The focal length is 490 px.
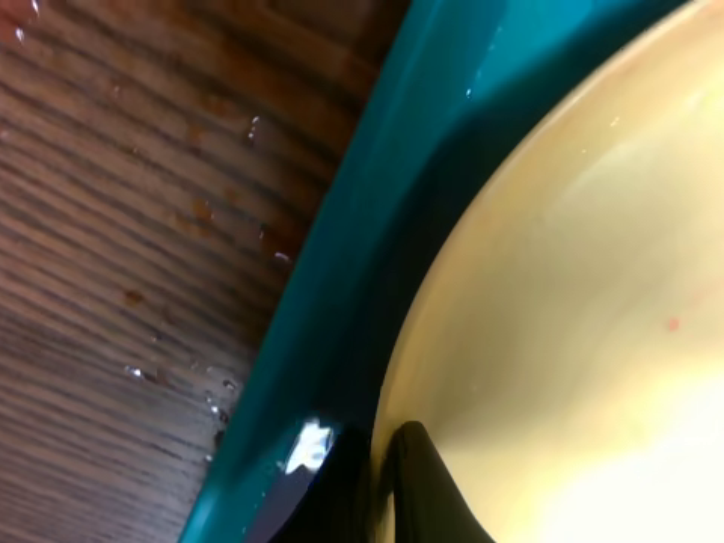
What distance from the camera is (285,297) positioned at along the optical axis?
9.8cm

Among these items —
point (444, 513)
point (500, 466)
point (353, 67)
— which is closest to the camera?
point (444, 513)

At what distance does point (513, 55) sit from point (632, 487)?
10.0 cm

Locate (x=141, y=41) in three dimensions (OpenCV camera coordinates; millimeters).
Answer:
(-38, -39, 85)

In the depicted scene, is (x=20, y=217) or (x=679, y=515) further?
(x=679, y=515)

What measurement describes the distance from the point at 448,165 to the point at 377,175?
0.014 m

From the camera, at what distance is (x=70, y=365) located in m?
0.102

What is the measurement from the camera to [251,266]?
3.76 inches

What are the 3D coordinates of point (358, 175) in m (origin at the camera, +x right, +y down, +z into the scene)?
(-0.001, -0.018, 0.092)

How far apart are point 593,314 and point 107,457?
10.8cm

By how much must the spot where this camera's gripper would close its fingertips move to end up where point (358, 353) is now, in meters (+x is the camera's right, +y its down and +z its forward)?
(-0.004, -0.017, 0.007)

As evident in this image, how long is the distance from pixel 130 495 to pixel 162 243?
0.194ft

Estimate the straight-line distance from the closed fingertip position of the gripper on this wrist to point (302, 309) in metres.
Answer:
0.031

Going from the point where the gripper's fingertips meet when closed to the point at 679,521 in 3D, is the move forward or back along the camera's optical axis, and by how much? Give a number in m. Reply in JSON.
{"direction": "forward", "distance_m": 0.020}

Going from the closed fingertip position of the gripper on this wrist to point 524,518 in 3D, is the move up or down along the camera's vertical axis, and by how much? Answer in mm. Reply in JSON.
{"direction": "down", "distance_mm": 24}

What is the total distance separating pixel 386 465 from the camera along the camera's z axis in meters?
0.088

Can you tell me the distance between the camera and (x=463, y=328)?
9.8cm

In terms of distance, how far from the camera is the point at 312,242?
0.311ft

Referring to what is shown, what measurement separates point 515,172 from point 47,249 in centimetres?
8.9

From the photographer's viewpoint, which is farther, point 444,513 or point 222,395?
point 222,395

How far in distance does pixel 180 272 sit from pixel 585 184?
0.262 ft

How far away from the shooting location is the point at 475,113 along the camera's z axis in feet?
0.296

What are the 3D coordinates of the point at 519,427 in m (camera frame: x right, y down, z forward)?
(0.035, 0.034, 0.105)

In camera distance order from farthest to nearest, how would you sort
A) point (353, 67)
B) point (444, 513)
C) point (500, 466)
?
point (500, 466) → point (353, 67) → point (444, 513)

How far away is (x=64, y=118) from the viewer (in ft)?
0.290

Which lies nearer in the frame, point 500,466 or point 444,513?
point 444,513

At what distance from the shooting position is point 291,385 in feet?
0.339
